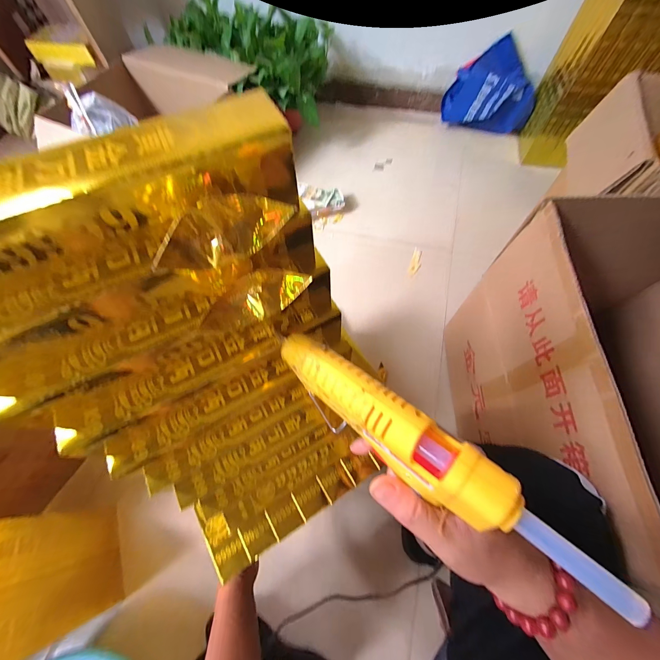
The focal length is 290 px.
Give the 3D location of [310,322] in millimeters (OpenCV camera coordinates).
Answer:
(-16, -6, 250)

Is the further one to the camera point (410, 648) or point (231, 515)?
point (410, 648)

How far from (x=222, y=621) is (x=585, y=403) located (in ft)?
1.768

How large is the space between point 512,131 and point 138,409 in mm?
1703

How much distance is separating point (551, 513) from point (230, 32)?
1627 mm

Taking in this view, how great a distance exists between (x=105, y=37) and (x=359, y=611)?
6.743 ft

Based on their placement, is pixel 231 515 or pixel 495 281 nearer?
pixel 231 515

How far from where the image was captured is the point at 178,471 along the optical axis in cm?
28.4

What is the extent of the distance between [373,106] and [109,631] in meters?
1.989

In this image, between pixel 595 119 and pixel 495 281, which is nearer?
pixel 495 281

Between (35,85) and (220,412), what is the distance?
1.826 meters

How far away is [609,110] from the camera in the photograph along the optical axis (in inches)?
27.91

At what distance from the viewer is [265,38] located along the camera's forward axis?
3.398ft

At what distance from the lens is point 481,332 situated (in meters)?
0.631

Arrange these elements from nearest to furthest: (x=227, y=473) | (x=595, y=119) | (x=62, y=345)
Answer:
(x=62, y=345)
(x=227, y=473)
(x=595, y=119)

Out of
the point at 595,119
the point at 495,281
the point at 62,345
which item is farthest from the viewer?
the point at 595,119

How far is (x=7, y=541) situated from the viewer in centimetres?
46.1

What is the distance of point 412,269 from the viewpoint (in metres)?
0.995

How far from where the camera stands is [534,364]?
1.478ft

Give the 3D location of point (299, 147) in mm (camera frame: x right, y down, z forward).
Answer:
(-135, -812, 1290)

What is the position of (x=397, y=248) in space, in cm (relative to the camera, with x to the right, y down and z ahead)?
(24.1, -28.9, 103.5)

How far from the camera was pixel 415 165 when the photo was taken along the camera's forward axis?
1202 mm

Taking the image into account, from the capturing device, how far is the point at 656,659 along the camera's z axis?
0.210 meters
